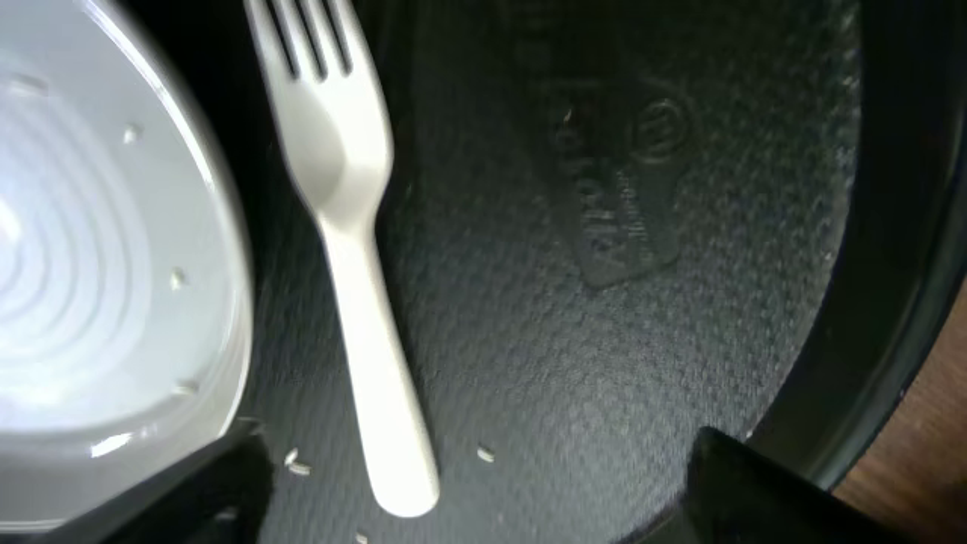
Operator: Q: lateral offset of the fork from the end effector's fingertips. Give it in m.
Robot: left by 0.039
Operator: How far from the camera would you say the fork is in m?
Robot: 0.109
